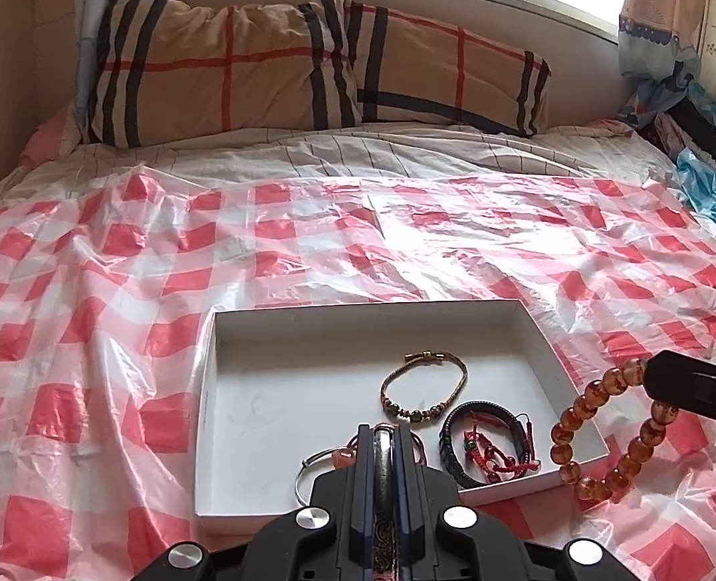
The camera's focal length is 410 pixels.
Which is nearer in depth, the shallow white cardboard box at [273, 387] or the point at [497, 104]? The shallow white cardboard box at [273, 387]
What's the range from the camera to the point at [57, 519] (meters)? About 0.195 m
how far is the shallow white cardboard box at [273, 387] from the point at [218, 342] in real life
In meters, please. About 0.067 m
What's the distance from my viewpoint to the point at [57, 259] (meters)? About 0.446 m
What distance is the point at [187, 484] from the camera at (meters)? About 0.239 m
How far is the point at [688, 202] from where the picture was taken (meters)? About 0.849 m
Let me check the distance from the point at [84, 438] to the point at [187, 484]. In meters, please. About 0.101 m
